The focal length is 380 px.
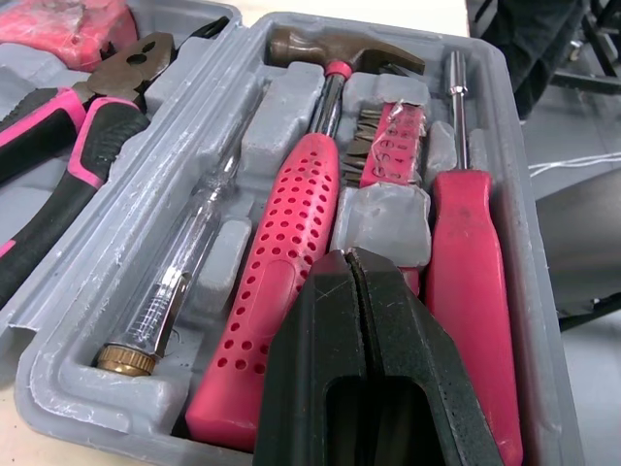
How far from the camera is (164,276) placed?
10.5 cm

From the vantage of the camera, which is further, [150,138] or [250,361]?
[150,138]

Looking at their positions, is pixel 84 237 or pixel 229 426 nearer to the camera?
pixel 229 426

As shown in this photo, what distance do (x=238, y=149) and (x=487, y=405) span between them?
0.359ft

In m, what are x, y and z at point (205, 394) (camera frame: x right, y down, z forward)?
(-0.023, 0.035, 0.082)

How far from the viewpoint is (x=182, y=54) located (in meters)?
0.168

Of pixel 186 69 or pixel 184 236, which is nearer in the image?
pixel 184 236

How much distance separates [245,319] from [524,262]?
0.079 m

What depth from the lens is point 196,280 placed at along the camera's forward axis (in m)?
0.108

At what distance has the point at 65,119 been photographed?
0.143 m

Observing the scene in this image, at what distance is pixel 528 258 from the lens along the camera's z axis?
0.354ft

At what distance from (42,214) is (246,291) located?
0.221 feet

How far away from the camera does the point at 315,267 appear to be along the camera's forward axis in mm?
89

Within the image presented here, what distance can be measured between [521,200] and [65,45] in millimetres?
198

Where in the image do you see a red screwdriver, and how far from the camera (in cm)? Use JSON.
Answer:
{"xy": [470, 273], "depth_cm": 10.4}

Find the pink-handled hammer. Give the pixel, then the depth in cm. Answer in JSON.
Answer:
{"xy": [282, 262], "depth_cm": 10.5}

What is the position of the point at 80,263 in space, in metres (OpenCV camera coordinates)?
(-0.062, 0.009, 0.102)

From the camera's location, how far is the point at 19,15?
0.174m

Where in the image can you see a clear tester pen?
(184, 273)

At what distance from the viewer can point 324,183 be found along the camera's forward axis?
0.124m

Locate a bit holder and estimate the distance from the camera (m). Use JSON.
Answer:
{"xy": [394, 147], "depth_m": 0.139}
